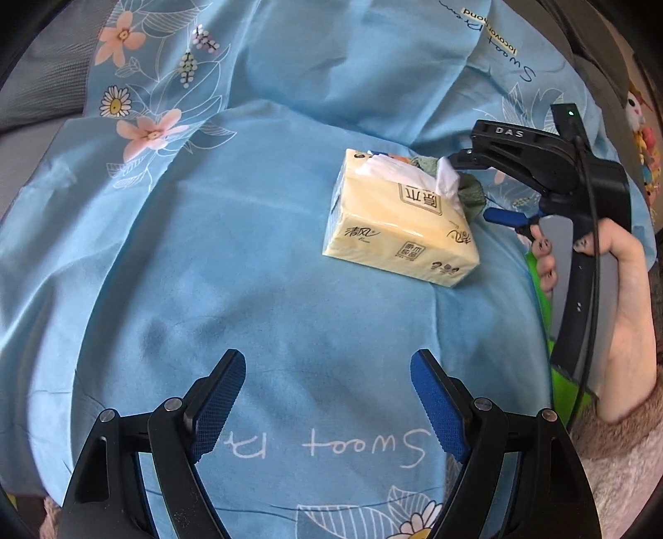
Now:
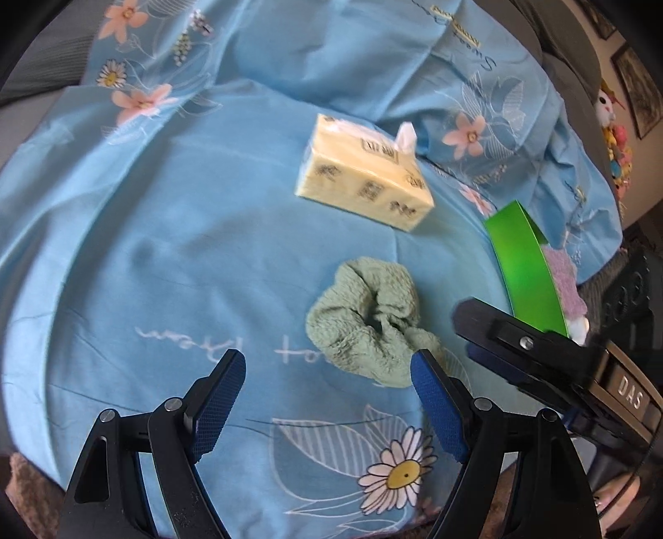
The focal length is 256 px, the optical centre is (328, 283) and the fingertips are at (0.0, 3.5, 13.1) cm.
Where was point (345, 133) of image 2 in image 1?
[379, 177]
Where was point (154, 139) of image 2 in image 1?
[159, 185]
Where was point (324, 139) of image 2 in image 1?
[354, 188]
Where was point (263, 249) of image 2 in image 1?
[286, 331]
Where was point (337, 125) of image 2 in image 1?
[368, 166]
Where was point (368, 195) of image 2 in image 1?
[406, 255]
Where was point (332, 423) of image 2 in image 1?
[356, 506]
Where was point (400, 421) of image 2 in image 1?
[422, 497]
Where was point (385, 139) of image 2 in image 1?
[424, 178]
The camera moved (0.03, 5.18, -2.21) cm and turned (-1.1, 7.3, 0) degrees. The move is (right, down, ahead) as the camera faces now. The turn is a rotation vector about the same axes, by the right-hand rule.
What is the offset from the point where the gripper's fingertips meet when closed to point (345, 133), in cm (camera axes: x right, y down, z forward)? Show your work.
Match in image 1: (379, 177)
Lens distortion: too large to triangulate
Depth ≈ 20.1 cm
Right of the camera ≈ 1.5 cm
Down from the camera ≈ -13.4 cm
From the fingertips = (right, down, depth) − fingertips = (1.5, -13.4, 20.1) − (0.0, 3.5, 13.1) = (1.5, -16.9, 7.0) cm
If I closed now, would that point be between the fingertips? no
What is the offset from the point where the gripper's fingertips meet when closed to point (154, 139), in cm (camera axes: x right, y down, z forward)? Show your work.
Match in image 1: (159, 185)
Lens distortion: too large to triangulate
Depth ≈ 17.4 cm
Right of the camera ≈ -16.8 cm
Down from the camera ≈ -13.9 cm
From the fingertips = (right, down, depth) − fingertips = (-16.8, -13.9, 17.4) − (0.0, 3.5, 13.1) = (-16.8, -17.4, 4.3) cm
If I closed now, would that point be between the fingertips? no
